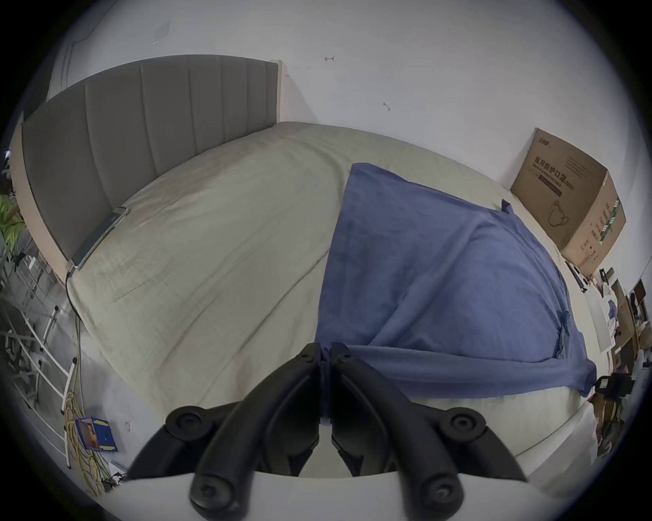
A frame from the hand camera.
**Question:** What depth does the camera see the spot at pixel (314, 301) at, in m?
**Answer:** around 0.185 metres

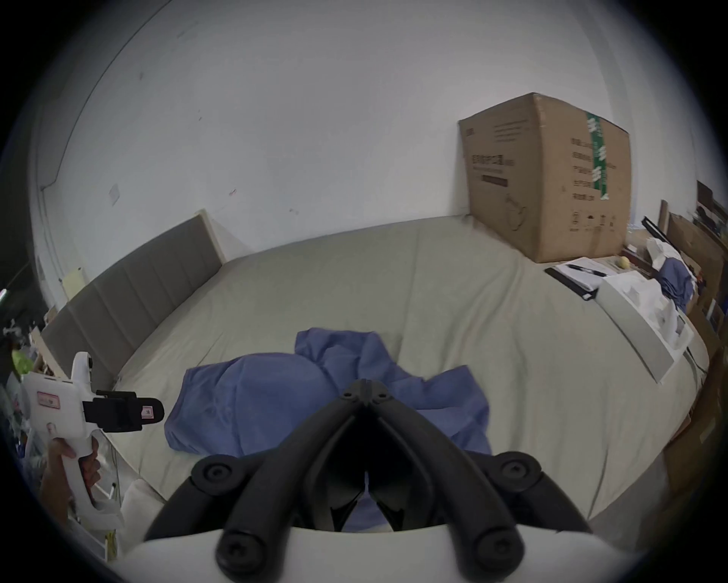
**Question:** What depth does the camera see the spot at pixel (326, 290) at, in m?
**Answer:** around 0.600 metres

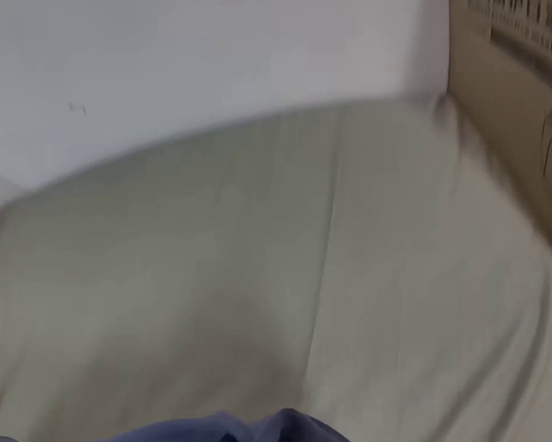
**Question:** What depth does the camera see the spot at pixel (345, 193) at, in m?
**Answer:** around 0.550 metres

